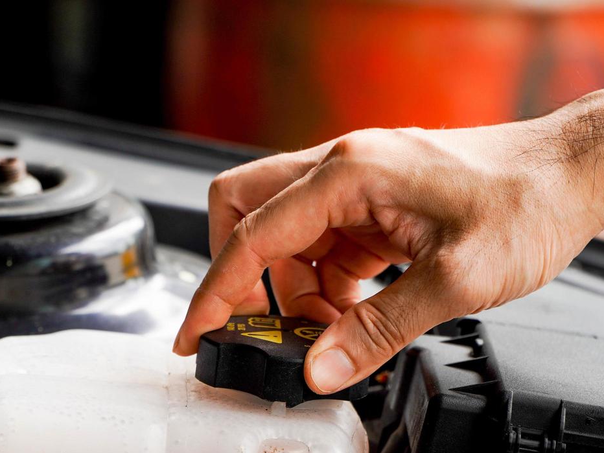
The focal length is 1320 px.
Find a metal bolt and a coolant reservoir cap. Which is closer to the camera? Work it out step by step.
Metal bolt: pixel (10, 179), depth ≈ 65.6 cm
Coolant reservoir cap: pixel (264, 359), depth ≈ 52.0 cm
Comparison: 52.0 < 65.6
Closer: coolant reservoir cap
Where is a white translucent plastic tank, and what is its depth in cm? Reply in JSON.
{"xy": [92, 448], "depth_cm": 51.3}
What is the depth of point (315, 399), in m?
0.527
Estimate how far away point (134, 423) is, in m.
0.518
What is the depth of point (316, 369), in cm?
51.3
